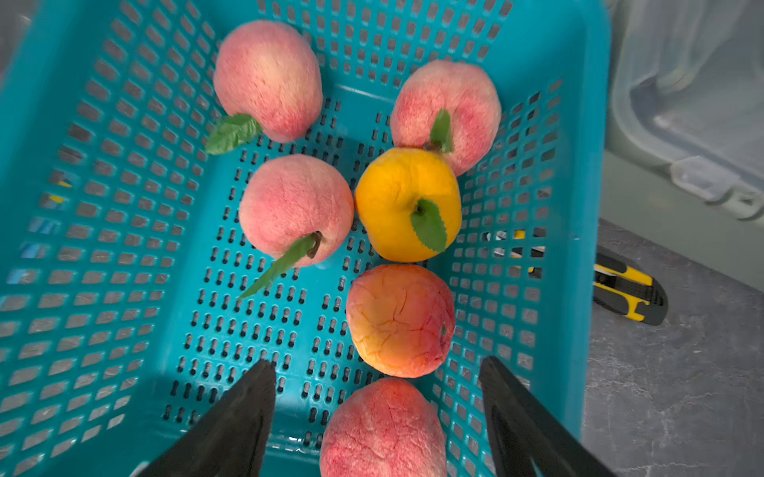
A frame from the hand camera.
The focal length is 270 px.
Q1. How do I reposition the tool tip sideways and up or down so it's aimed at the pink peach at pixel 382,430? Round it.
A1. 0 in to the right, 3 in down

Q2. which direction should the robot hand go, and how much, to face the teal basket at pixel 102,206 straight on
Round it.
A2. 6 in to the left, 1 in up

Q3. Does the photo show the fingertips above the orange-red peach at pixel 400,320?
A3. Nope

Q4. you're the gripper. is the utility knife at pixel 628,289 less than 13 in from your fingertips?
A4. Yep

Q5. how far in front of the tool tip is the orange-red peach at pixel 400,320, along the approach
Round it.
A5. 2 in

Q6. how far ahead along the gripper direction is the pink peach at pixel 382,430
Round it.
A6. 1 in

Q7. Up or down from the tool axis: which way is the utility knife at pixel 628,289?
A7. Down

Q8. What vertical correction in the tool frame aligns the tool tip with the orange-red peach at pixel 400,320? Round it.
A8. 1 in down

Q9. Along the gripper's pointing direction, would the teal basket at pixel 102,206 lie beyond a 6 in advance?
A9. Nope

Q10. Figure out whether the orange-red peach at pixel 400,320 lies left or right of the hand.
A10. Right

